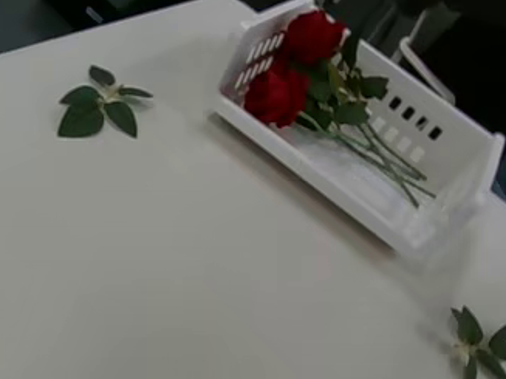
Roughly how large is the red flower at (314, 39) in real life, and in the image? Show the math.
Physical span ~ 7.4 cm
Endpoints: (287, 30), (337, 48)
Span in the image = sqrt((337 - 287)**2 + (48 - 30)**2) = 53 px
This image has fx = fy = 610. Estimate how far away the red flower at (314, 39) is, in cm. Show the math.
Depth = focal length * physical span / span in the image = 610 * 7.4 / 53 = 85.2 cm
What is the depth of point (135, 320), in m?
0.54
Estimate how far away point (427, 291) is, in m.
0.76
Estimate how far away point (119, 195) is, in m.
0.64
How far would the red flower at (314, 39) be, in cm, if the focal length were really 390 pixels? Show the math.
Depth = focal length * physical span / span in the image = 390 * 7.4 / 53 = 54.5 cm
